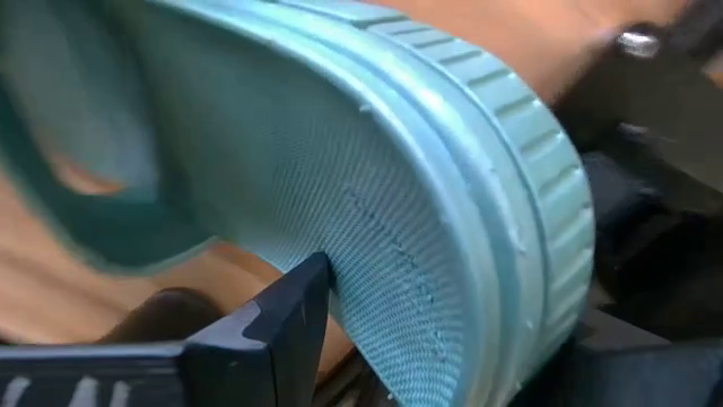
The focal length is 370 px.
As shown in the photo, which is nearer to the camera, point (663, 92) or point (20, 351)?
point (20, 351)

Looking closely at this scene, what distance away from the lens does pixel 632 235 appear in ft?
0.399

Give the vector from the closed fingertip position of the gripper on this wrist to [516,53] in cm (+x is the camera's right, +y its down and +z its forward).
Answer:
(6.1, -9.2, 6.8)

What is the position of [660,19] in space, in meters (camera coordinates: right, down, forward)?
(0.132, -0.084, 0.164)

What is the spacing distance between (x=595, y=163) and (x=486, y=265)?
4.35 inches

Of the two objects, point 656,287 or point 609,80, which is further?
point 609,80

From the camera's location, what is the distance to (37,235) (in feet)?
0.785

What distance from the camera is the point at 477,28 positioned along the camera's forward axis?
17.3 cm

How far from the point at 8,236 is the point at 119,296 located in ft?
0.252

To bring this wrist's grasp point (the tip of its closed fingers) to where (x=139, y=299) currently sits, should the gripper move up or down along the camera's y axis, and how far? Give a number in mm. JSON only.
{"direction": "down", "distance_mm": 48}

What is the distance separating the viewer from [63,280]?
257 mm

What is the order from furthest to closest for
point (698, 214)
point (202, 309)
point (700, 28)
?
point (202, 309), point (700, 28), point (698, 214)

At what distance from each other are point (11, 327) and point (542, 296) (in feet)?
1.253

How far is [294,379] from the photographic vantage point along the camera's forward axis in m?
0.072

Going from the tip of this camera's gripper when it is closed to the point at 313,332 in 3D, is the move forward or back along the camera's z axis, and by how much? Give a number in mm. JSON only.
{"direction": "back", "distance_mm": 25}

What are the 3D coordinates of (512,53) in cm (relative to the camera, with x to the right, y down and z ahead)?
(7.0, -7.4, 17.7)

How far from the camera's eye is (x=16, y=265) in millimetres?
252

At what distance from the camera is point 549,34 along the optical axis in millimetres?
172

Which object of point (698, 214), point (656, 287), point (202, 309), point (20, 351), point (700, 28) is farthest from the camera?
point (202, 309)

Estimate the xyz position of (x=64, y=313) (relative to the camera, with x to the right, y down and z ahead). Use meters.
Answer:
(-0.227, 0.081, 0.273)

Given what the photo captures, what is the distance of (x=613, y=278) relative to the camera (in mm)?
128

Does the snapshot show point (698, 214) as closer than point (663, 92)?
Yes

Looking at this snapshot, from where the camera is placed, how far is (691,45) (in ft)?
0.508

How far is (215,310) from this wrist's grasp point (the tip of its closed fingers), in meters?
0.200

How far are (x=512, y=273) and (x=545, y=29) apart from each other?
15.7 cm

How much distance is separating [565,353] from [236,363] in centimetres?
5.3

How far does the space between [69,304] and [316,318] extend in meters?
0.281
